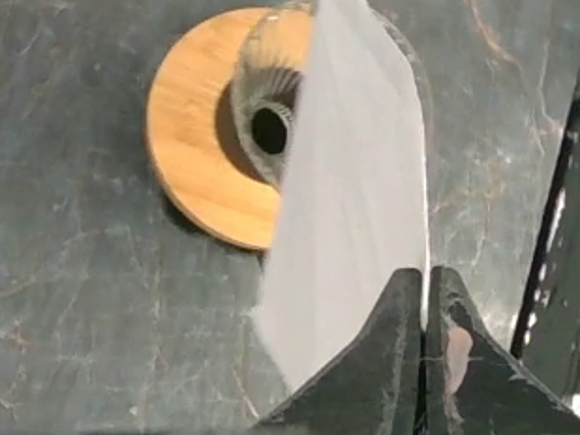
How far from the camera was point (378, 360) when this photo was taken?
9.8 cm

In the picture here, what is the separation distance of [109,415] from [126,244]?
3.55 inches

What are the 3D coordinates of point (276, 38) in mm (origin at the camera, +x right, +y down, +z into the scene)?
(-5, -89, 406)

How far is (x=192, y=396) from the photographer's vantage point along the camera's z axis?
464 mm

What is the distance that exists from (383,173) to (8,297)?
32.0 cm

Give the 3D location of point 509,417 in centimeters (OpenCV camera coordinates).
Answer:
(2.2, 2.0, 7.9)

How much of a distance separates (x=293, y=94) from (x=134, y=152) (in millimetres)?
110

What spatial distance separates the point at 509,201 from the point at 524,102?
7.4 cm

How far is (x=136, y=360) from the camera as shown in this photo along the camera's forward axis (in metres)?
0.46

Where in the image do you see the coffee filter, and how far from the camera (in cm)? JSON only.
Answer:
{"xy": [350, 173], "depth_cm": 18.3}

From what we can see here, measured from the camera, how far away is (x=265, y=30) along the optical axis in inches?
15.92

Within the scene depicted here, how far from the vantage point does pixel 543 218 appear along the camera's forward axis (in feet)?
1.79

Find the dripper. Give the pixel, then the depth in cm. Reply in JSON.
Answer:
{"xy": [252, 92], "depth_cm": 40.0}

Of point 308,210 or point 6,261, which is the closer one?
point 308,210

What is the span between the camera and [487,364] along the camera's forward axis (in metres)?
0.10

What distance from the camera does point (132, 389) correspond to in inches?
17.97

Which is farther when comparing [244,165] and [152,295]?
[152,295]

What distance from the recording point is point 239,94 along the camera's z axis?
0.40 metres

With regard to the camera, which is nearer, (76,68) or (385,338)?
(385,338)
